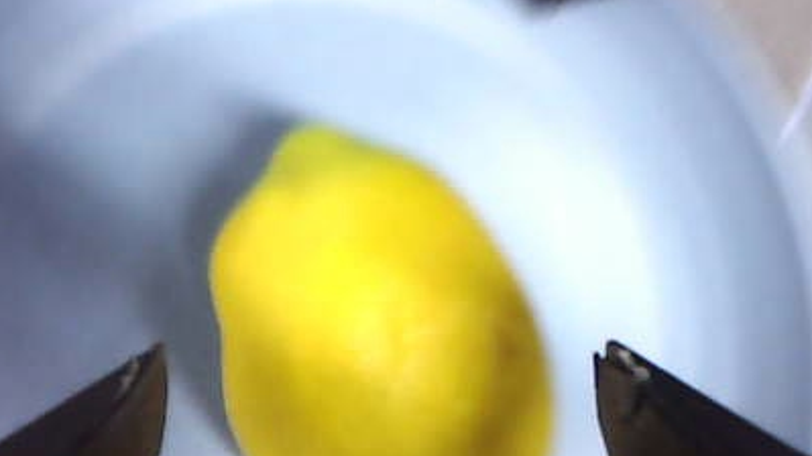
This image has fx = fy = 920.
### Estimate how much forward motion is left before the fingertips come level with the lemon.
2.3 cm

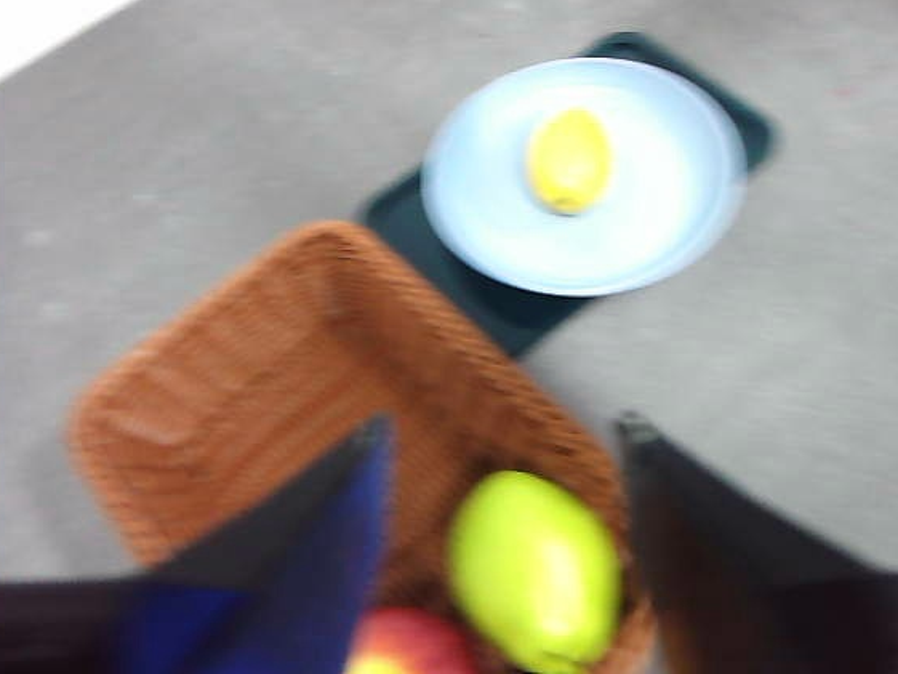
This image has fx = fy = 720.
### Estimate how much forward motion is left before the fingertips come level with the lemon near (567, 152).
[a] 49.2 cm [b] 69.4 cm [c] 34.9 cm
[c]

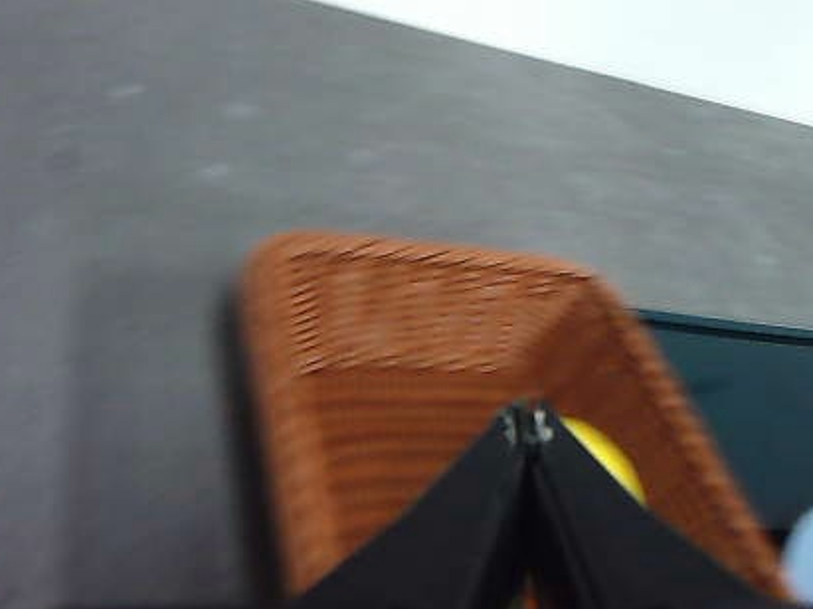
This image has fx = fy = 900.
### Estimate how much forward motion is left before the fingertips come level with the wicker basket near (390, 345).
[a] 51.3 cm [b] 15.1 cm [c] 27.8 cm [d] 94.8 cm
[c]

